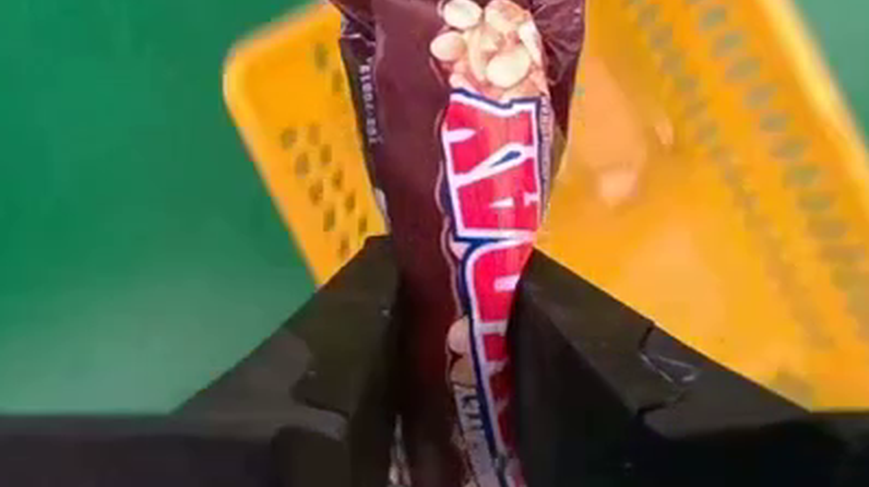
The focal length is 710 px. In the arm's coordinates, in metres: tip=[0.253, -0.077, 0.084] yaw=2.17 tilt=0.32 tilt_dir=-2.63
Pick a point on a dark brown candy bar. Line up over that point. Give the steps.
Dark brown candy bar: pixel (466, 90)
Spot straight below the gripper: (447, 265)
Gap right in the picture ≈ -0.001 m
Gap up in the picture ≈ 0.025 m
Picture right, in the arm's axes = (cos(yaw), sin(yaw)) = (cos(2.17), sin(2.17)) = (-0.564, 0.826)
Picture up, in the arm's axes = (-sin(yaw), cos(yaw)) = (-0.826, -0.564)
Move = gap right × picture right + gap up × picture up = -0.001 × (-0.564, 0.826) + 0.025 × (-0.826, -0.564) = (-0.020, -0.015) m
Target = tip + move = (0.253, -0.077) + (-0.020, -0.015) = (0.233, -0.092) m
Length of the move = √((-0.020)² + (-0.015)²) = 0.025 m
Lined up before moving (within 0.02 m)? 0.025 ≥ 0.02, so no
